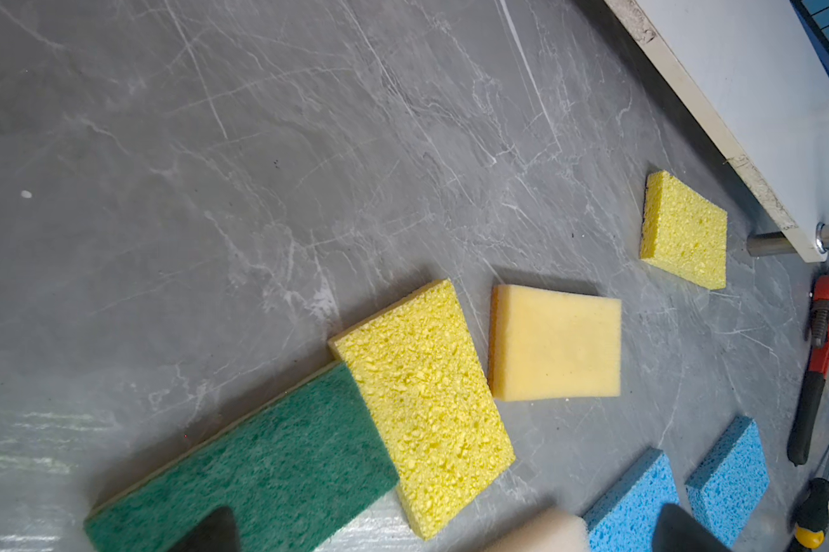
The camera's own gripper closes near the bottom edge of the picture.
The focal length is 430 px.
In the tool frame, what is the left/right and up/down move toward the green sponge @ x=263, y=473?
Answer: 8.4 cm to the left and 6.8 cm down.
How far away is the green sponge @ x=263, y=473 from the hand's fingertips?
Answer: Roughly 13.1 cm.
